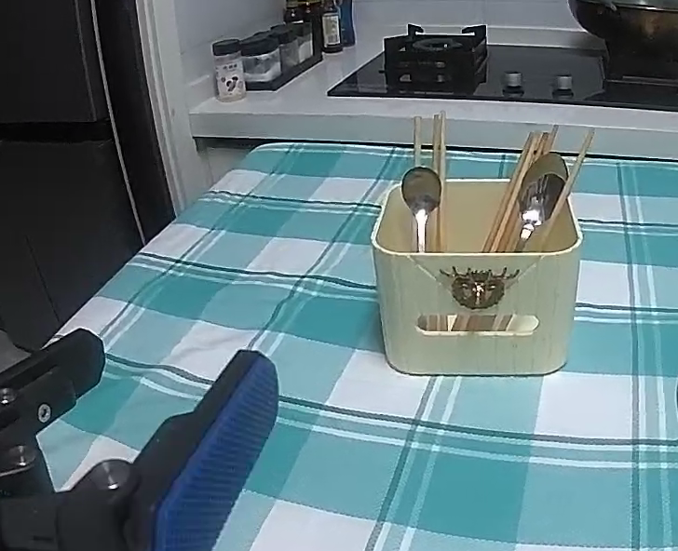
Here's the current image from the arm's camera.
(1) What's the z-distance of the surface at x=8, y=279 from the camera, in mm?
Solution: 1565 millimetres.
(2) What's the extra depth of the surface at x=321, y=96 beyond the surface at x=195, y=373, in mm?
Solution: 493 millimetres.
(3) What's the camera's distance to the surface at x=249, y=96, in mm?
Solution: 1070 millimetres.
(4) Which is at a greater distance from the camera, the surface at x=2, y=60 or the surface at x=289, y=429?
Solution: The surface at x=2, y=60.
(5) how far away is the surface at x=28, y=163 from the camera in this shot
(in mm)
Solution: 1220 millimetres.
